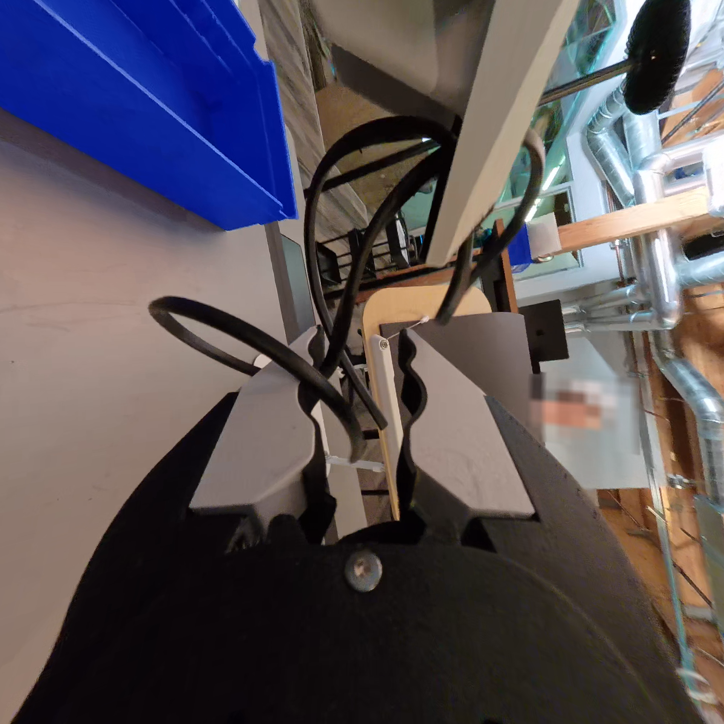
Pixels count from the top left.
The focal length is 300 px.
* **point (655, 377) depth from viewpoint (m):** 3.57
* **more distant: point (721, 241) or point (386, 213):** point (721, 241)
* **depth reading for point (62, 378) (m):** 0.22
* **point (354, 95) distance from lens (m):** 2.84
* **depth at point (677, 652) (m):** 4.42
